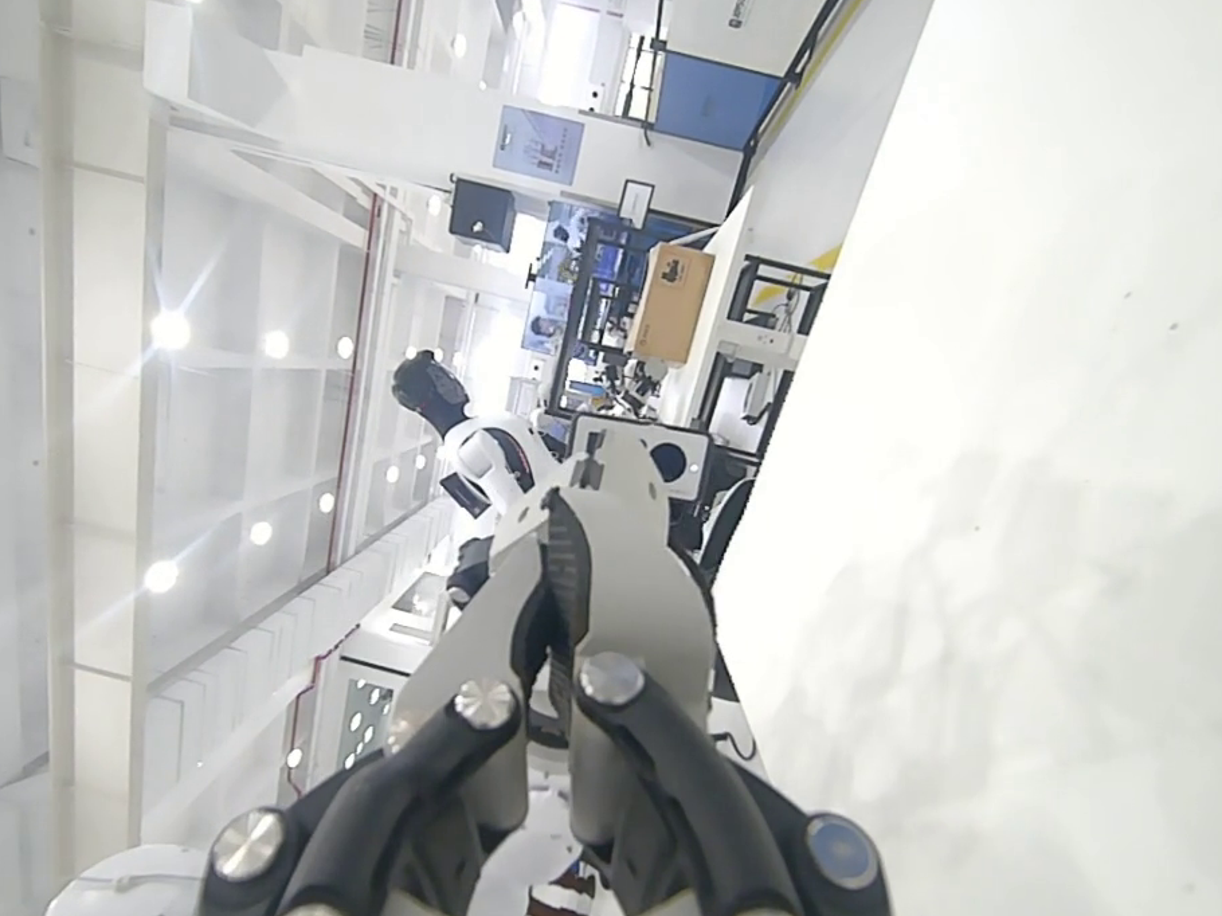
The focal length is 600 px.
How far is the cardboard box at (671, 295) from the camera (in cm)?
165.4
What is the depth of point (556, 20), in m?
5.024
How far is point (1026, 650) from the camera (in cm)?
21.2
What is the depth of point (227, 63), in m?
2.909
